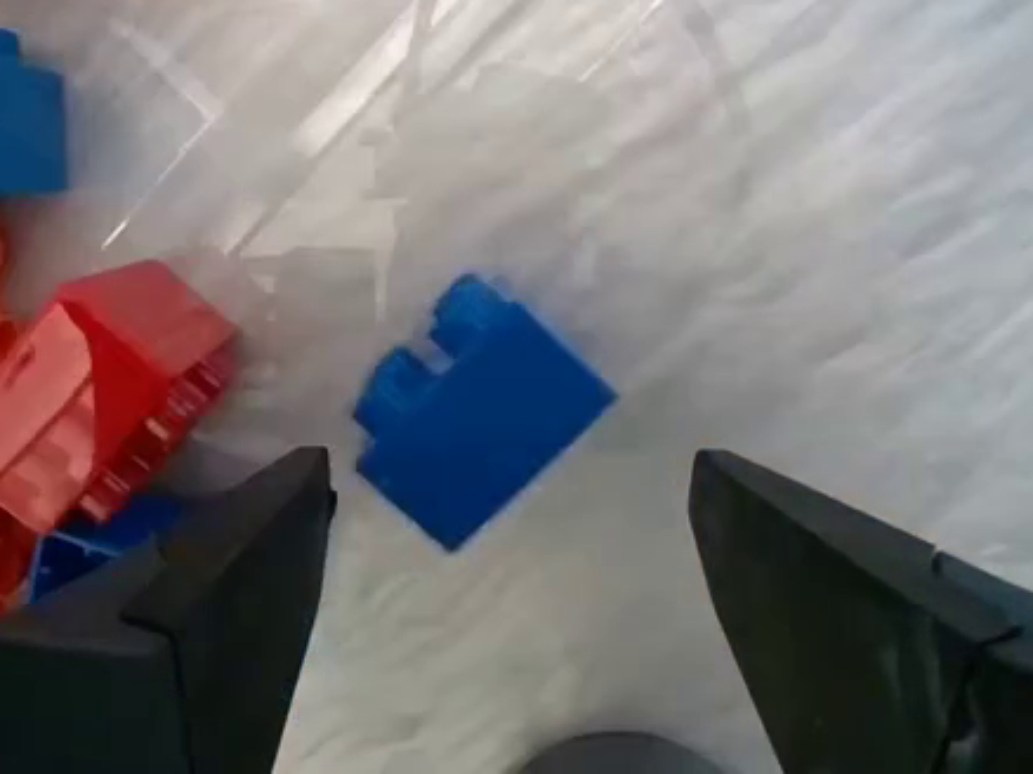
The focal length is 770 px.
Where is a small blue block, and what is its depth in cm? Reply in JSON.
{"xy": [74, 551], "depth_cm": 11.3}
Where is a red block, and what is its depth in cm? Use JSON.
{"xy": [116, 371], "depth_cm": 10.1}
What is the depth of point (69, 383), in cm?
10.2
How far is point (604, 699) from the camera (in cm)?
14.6
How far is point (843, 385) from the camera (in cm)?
13.1
